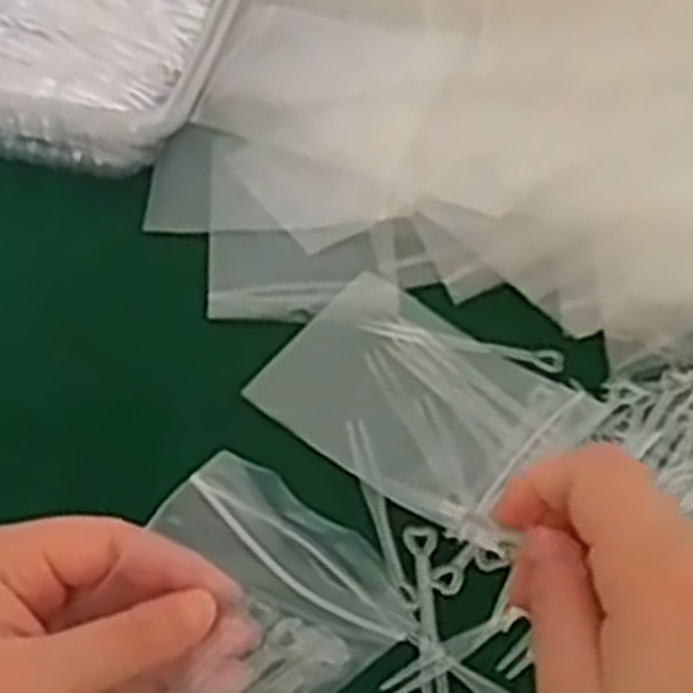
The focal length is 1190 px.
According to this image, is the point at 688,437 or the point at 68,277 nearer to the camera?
the point at 688,437

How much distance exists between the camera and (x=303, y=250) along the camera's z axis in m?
0.532

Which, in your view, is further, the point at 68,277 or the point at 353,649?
the point at 68,277

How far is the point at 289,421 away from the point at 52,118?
0.179 meters

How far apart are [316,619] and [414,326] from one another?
0.194 meters

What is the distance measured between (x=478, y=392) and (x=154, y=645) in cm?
20.5

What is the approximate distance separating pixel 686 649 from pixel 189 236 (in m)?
0.319

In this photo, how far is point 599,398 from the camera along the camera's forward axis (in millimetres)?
494

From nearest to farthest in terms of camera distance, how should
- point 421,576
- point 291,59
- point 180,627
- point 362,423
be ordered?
point 180,627, point 421,576, point 362,423, point 291,59

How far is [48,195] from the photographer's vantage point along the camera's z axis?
55.4cm

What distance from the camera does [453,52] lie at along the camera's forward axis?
57.6 centimetres

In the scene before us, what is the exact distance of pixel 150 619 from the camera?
32.6 centimetres

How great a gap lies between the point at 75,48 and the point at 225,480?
308 millimetres

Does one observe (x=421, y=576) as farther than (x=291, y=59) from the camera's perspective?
No

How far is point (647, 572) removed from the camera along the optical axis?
0.971 ft

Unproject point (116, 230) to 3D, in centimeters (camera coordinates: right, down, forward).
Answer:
(-10.4, -5.1, 54.1)

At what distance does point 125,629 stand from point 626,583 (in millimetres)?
135

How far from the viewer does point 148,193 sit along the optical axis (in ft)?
1.833

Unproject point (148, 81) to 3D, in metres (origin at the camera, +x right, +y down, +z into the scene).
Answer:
(-0.089, -0.116, 0.546)

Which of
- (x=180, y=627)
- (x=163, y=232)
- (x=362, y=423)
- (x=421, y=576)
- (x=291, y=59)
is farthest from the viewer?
(x=291, y=59)

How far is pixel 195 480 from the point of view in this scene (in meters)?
0.316

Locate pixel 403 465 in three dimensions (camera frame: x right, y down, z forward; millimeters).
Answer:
(22, 47, 465)

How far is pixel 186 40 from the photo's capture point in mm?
565
